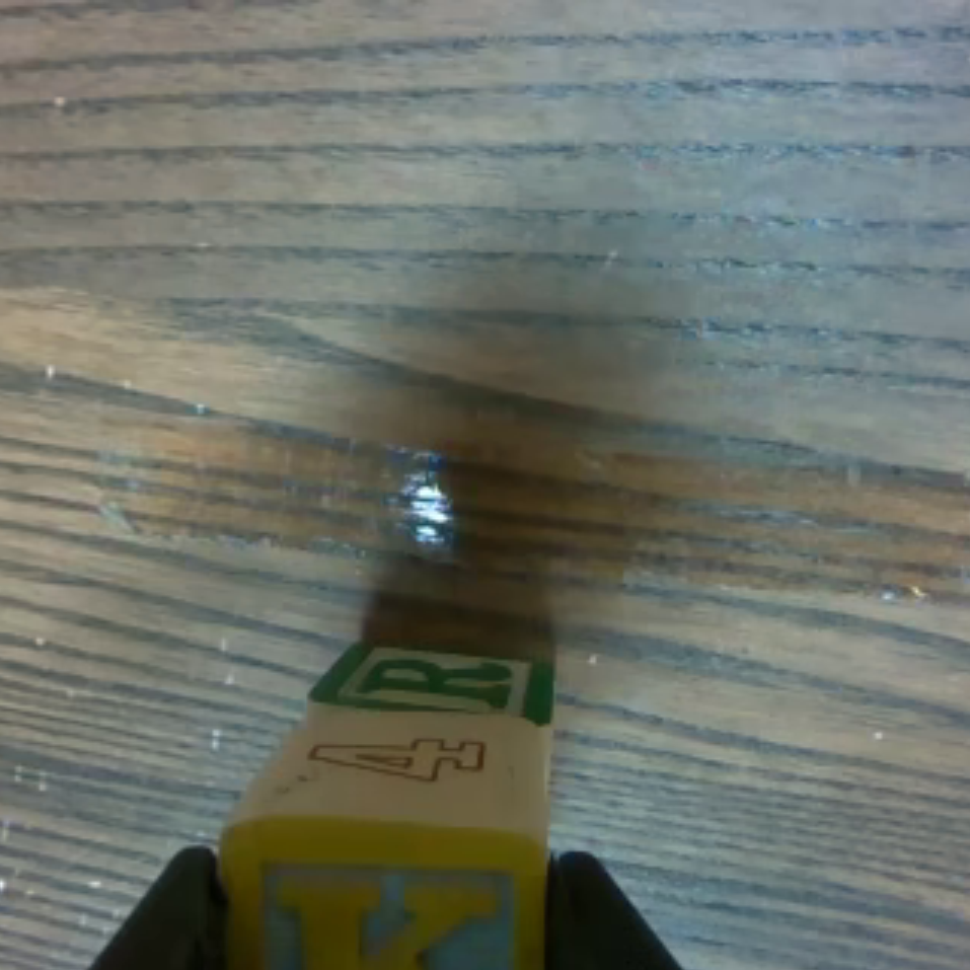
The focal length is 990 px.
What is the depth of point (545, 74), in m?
0.132
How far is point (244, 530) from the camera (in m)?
0.148
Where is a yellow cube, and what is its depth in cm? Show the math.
Pixel: (384, 855)
Opposite edges: (222, 865), (544, 875)
Span in pixels = √((544 − 222)² + (875 − 865)²) = 322 px
Actual span ≈ 2.7 cm
Depth = focal length × actual span / span in pixels = 990 × 2.7 / 322 = 8.3 cm
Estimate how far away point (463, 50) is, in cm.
13.3
